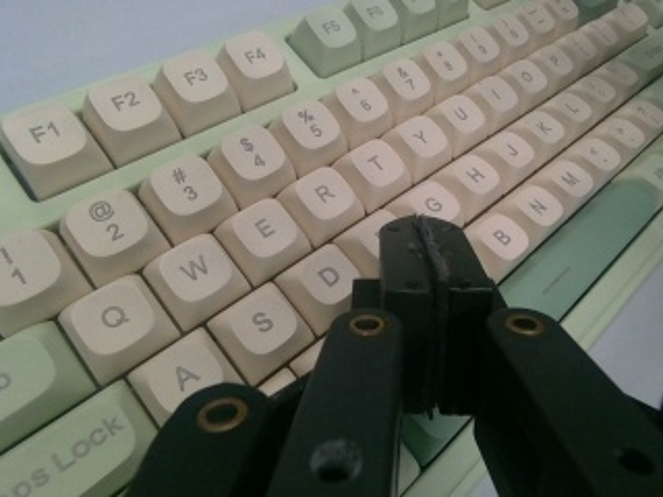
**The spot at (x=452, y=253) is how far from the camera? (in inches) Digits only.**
3.4

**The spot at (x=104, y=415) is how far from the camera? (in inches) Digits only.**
3.5

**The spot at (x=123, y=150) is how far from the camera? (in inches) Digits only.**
4.5

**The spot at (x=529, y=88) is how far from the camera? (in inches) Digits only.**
6.0

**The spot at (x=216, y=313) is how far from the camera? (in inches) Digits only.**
4.1

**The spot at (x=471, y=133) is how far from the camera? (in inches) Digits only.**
5.5

